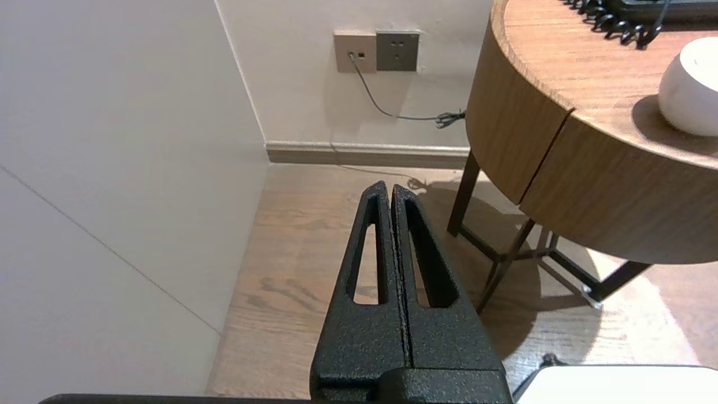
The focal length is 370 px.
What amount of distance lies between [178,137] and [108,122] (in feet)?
0.552

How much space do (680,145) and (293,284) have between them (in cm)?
82.4

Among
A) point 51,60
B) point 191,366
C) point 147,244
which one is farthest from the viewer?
point 191,366

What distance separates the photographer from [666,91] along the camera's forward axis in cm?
31.0

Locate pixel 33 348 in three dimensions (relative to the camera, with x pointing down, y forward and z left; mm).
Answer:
(137, 347, 313)

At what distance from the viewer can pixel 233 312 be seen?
35.97 inches

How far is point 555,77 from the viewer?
14.10 inches

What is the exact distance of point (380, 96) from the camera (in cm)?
94.6

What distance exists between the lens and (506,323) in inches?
32.99

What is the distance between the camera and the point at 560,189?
0.386m

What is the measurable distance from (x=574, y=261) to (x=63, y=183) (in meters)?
1.029

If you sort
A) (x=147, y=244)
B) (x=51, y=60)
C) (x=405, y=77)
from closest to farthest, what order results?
1. (x=51, y=60)
2. (x=147, y=244)
3. (x=405, y=77)

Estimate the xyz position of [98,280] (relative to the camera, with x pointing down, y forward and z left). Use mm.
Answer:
(89, 429, 310)

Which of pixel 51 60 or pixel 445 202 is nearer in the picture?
pixel 51 60

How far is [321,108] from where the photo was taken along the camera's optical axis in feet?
3.282

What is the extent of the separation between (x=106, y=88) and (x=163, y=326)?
0.378 meters

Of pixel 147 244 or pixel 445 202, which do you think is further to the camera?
pixel 445 202

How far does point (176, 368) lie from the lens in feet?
2.159

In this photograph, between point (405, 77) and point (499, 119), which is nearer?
point (499, 119)

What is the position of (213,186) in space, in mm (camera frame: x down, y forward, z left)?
(-38, 758, 304)

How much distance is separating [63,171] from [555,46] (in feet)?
1.717

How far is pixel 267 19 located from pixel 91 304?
665 millimetres

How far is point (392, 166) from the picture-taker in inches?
45.73
